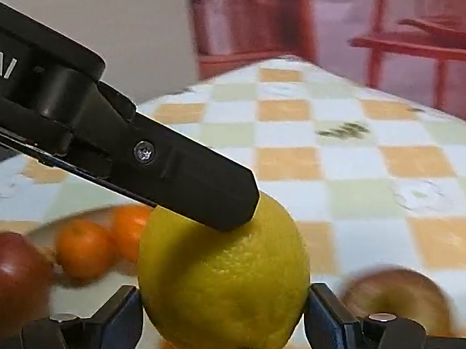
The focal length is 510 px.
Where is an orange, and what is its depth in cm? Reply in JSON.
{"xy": [83, 244], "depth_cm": 29.8}
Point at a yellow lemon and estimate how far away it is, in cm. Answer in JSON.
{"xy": [221, 296], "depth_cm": 12.8}
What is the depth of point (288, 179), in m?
0.40
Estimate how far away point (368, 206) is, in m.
0.36
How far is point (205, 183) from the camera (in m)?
0.13
